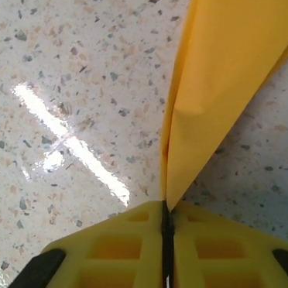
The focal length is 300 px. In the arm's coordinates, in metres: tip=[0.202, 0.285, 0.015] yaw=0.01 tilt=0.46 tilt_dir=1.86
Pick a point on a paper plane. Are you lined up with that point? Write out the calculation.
Paper plane: pixel (239, 48)
Going straight down, the gripper lands at: (170, 207)
Gap right in the image ≈ 0.022 m
Gap up in the image ≈ 0.052 m
Image right, in the arm's axes = (cos(yaw), sin(yaw)) = (cos(0.01), sin(0.01)) = (1.000, 0.010)
Image up, in the arm's axes = (-sin(yaw), cos(yaw)) = (-0.010, 1.000)
Move = gap right × image right + gap up × image up = 0.022 × (1.000, 0.010) + 0.052 × (-0.010, 1.000) = (0.021, 0.052) m
Target = tip + move = (0.202, 0.285) + (0.021, 0.052) = (0.223, 0.337) m
Length of the move = √(0.021² + 0.052²) = 0.056 m
Lined up (within 0.02 m)? 0.056 ≥ 0.02, so no
